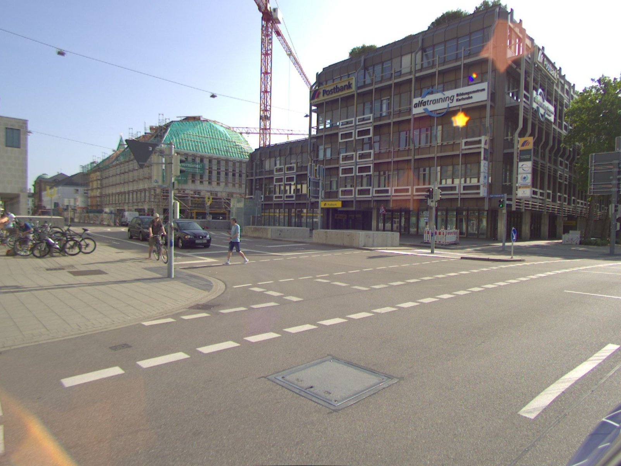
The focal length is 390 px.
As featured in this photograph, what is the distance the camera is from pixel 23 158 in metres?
52.7

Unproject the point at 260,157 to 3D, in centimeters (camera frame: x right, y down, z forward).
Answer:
(-830, -1205, 6336)

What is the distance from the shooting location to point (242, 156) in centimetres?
7608

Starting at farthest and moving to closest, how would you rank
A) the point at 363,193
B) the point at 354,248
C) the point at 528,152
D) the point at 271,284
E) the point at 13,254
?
the point at 363,193 > the point at 528,152 > the point at 354,248 > the point at 13,254 > the point at 271,284

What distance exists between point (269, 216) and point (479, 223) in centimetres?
3186

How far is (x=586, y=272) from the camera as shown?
12.3 metres

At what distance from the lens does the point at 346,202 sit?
47.3m

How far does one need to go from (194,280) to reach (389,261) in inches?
303

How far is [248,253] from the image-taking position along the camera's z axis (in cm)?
1768

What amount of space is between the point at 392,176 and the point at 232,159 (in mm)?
40480

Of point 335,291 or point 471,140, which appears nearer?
point 335,291

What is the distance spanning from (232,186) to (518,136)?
5244cm

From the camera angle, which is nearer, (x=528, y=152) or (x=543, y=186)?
(x=528, y=152)

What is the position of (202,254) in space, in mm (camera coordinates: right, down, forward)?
(-4960, 924, 17523)

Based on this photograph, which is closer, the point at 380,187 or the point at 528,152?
the point at 528,152

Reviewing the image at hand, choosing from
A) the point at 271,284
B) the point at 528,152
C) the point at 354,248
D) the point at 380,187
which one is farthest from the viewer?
the point at 380,187

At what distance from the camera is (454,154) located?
3765cm

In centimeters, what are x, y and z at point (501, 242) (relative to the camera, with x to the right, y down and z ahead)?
(1557, 71, 3168)

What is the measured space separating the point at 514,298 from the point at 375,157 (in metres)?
37.5

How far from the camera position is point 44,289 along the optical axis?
8.52 meters

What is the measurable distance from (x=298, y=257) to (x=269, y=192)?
4650cm

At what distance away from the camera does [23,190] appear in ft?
173

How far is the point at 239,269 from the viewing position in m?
12.7
